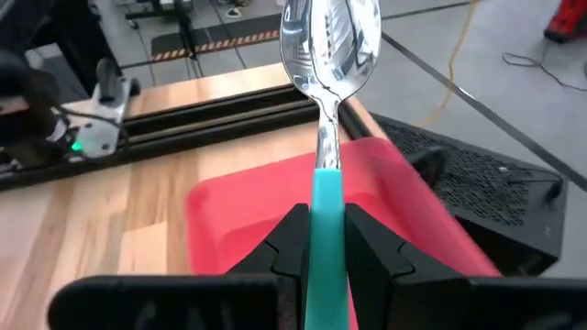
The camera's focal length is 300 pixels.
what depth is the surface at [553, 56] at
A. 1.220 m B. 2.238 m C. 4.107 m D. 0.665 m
B. 2.238 m
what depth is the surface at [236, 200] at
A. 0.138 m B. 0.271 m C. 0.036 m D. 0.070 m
B. 0.271 m
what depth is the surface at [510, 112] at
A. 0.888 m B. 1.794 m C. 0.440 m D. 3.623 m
B. 1.794 m
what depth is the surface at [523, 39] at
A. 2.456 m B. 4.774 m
A. 2.456 m
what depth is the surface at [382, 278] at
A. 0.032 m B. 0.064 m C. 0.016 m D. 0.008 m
B. 0.064 m
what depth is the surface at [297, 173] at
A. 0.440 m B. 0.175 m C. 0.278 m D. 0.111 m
C. 0.278 m
